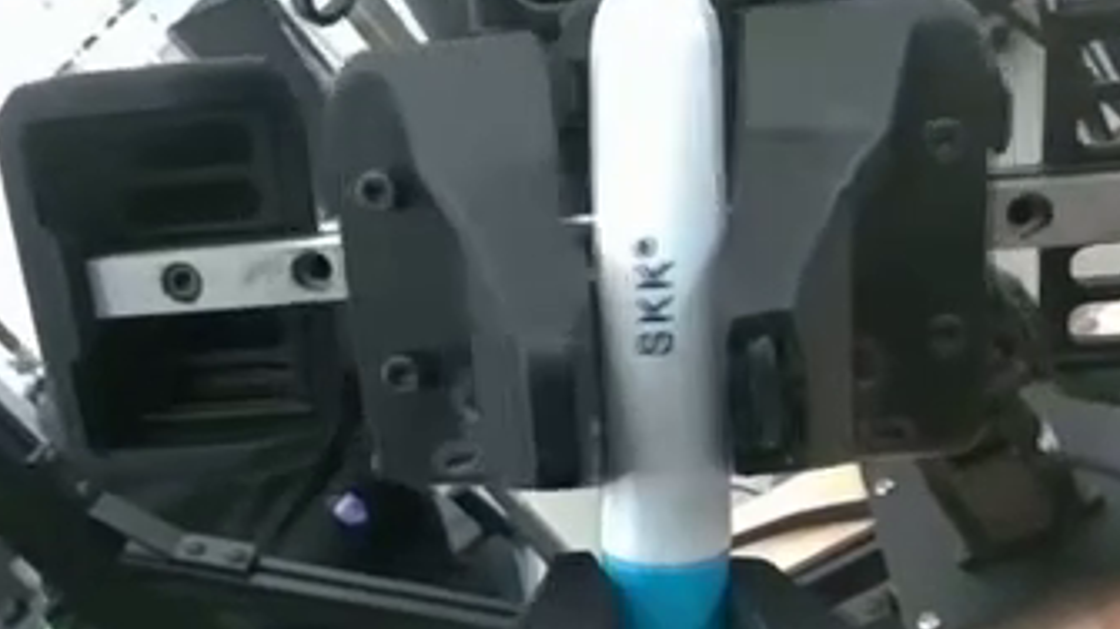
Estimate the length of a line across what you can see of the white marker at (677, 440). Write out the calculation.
Real span ≈ 1.1 cm
Edges: (607, 442), (724, 440)
Span in the image = √((724 − 607)² + (442 − 440)²) = 117 px
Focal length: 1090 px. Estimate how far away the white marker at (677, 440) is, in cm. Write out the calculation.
Depth = focal length × real span / span in the image = 1090 × 1.1 / 117 = 10.2 cm
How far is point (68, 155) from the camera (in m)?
0.161
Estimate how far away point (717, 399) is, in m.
0.098
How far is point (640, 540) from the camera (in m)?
0.098
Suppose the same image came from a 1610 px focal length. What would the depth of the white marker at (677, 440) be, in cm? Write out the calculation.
Depth = focal length × real span / span in the image = 1610 × 1.1 / 117 = 15.1 cm
